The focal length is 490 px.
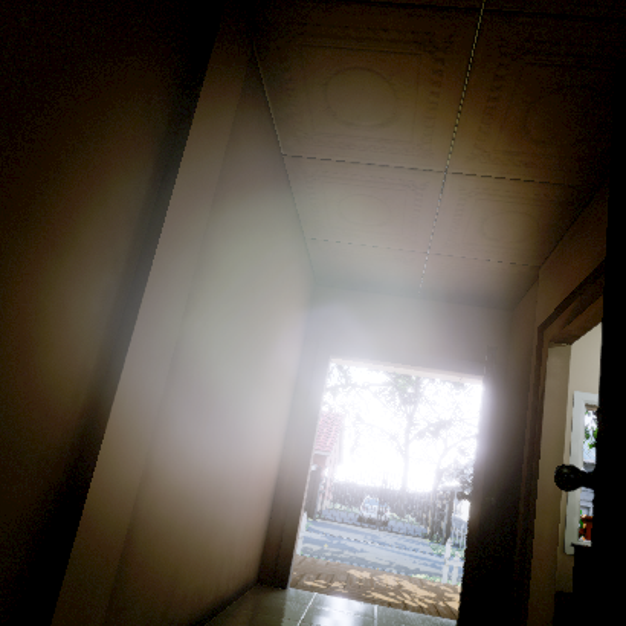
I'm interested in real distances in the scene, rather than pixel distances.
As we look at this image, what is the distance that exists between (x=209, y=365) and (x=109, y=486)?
0.91 metres

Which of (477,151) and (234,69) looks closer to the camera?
(234,69)

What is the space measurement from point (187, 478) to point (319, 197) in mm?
2101

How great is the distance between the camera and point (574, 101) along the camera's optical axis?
2.33 meters

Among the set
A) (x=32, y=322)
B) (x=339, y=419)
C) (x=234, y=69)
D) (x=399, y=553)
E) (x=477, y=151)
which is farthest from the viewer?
(x=339, y=419)

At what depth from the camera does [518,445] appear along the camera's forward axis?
3.58 m

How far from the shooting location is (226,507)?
287cm

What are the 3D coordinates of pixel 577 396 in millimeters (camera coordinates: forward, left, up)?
(4198, -2377, -745)

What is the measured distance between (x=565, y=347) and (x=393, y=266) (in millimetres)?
1558

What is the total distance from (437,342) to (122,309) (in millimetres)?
3459

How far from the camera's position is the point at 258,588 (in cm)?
380

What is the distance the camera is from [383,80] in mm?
2463

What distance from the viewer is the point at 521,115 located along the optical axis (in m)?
2.47

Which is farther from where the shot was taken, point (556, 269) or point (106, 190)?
point (556, 269)

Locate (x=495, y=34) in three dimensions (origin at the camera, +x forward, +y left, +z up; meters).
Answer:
(2.12, -0.76, 1.13)

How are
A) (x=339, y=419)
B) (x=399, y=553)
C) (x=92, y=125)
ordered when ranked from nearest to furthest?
1. (x=92, y=125)
2. (x=399, y=553)
3. (x=339, y=419)

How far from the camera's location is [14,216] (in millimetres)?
1143

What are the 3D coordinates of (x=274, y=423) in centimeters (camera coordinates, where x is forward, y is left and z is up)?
(383, 31, -89)

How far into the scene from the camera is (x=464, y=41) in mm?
2186

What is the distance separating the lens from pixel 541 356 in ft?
11.2

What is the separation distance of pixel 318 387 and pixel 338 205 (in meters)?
1.75

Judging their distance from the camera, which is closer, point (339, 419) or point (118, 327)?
point (118, 327)

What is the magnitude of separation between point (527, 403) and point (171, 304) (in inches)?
112
